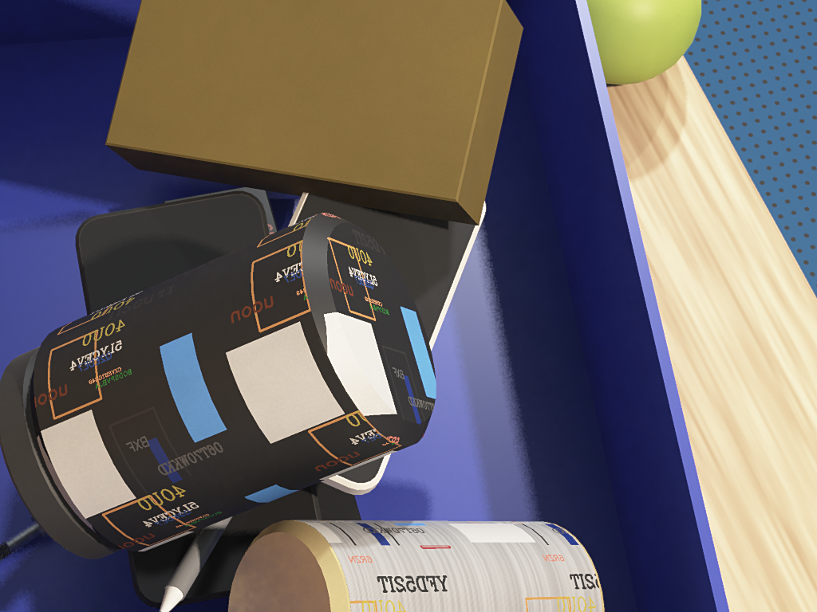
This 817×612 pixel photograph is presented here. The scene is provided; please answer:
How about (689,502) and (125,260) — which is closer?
(689,502)

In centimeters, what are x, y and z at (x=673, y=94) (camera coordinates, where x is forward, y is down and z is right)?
(113.7, -9.7, 12.2)

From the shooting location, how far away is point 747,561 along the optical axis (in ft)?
3.302

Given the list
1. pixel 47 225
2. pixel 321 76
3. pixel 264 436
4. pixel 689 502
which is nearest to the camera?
pixel 264 436

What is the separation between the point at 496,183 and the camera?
1.099 metres

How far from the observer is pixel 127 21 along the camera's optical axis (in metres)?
1.123

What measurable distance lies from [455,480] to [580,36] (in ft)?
0.617

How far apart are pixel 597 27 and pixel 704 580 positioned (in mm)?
310

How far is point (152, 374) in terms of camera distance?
827 mm

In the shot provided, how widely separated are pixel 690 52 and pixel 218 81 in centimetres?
144.9

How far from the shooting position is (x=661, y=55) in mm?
1101

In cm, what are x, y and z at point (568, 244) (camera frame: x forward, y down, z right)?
(106.5, -2.7, 6.9)

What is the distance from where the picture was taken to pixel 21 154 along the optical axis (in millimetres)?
1092

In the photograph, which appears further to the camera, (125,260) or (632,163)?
(632,163)

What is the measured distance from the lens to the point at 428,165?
92.4 centimetres

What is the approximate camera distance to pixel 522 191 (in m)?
1.098

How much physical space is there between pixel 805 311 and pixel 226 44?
0.290 meters
